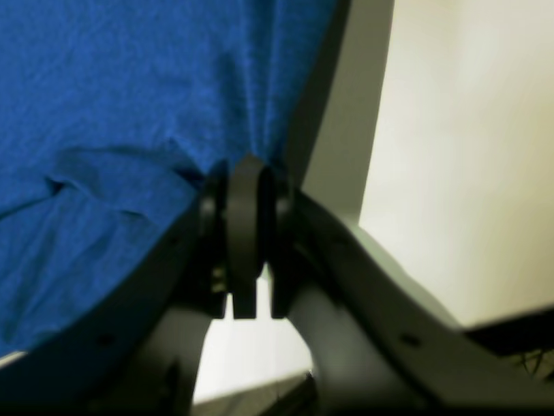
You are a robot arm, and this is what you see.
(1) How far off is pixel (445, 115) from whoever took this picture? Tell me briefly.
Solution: 14.2 cm from the camera.
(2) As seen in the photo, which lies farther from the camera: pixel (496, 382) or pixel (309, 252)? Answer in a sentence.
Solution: Pixel (309, 252) is further away.
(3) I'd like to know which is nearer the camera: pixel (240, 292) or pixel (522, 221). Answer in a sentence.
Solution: The closer one is pixel (240, 292).
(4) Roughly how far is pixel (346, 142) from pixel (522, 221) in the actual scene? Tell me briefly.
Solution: Roughly 6.9 cm in a straight line.
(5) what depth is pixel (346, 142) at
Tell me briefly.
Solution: 15.5 cm.
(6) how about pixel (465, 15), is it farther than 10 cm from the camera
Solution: yep
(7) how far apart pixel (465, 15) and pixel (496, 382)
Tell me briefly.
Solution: ~14.2 cm
